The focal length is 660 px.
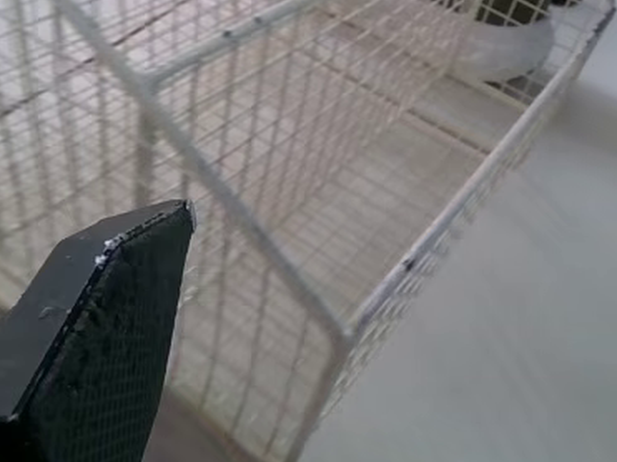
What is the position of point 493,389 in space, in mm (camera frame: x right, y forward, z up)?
(78, 277, -66)

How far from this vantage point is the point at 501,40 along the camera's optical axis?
0.402 m

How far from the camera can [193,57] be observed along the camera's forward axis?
0.144m

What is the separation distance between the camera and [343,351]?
16.6cm

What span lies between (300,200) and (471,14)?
0.547ft

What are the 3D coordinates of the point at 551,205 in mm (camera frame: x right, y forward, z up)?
(137, 363, 15)

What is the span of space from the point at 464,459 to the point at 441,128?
0.664 feet

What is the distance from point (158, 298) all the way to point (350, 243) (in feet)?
0.774

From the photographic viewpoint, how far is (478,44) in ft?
1.328

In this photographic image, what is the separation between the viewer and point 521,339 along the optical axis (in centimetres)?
29.7

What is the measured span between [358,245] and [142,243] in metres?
0.242

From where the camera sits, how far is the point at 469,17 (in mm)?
390

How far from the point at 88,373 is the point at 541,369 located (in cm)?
25.7

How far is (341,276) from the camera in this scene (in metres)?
0.305

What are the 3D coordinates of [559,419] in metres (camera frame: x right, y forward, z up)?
(0.105, 0.273, -0.079)

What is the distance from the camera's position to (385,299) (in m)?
0.163

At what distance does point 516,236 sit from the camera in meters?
0.342
